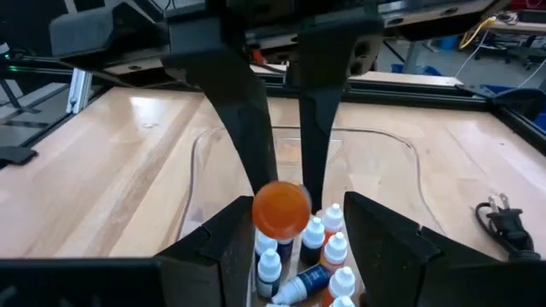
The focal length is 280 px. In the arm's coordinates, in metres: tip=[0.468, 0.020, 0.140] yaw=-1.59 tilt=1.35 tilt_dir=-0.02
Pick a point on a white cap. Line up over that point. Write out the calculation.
White cap: pixel (336, 246)
Where the gripper would land: (300, 203)
Gap right in the picture ~ 0.040 m
Gap up in the picture ~ 0.055 m, after correcting for the viewing angle (in raw pixels, the point is below the landing spot)
Picture right, in the arm's axes = (cos(yaw), sin(yaw)) = (cos(-1.59), sin(-1.59)) = (-0.019, -1.000)
Picture up, in the arm's axes = (-sin(yaw), cos(yaw)) = (1.000, -0.019)
Move = gap right * picture right + gap up * picture up = 0.040 * (-0.019, -1.000) + 0.055 * (1.000, -0.019) = (0.054, -0.041) m
New position = tip + move = (0.468, 0.020) + (0.054, -0.041) = (0.522, -0.021) m
Distance to move = sqrt(0.054**2 + (-0.041)**2) = 0.068 m
Lined up to begin with (within 0.02 m)? 0.068 >= 0.02, so no
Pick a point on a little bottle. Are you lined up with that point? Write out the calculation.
Little bottle: pixel (270, 267)
Where the gripper would land: (300, 203)
Gap right in the picture ~ -0.010 m
Gap up in the picture ~ 0.042 m, after correcting for the viewing angle (in raw pixels, the point is below the landing spot)
Picture right, in the arm's axes = (cos(yaw), sin(yaw)) = (cos(-1.59), sin(-1.59)) = (-0.019, -1.000)
Picture up, in the arm's axes = (-sin(yaw), cos(yaw)) = (1.000, -0.019)
Move = gap right * picture right + gap up * picture up = -0.010 * (-0.019, -1.000) + 0.042 * (1.000, -0.019) = (0.042, 0.009) m
New position = tip + move = (0.468, 0.020) + (0.042, 0.009) = (0.510, 0.029) m
Distance to move = sqrt(0.042**2 + 0.009**2) = 0.043 m
Lined up (within 0.02 m)? 0.043 >= 0.02, so no
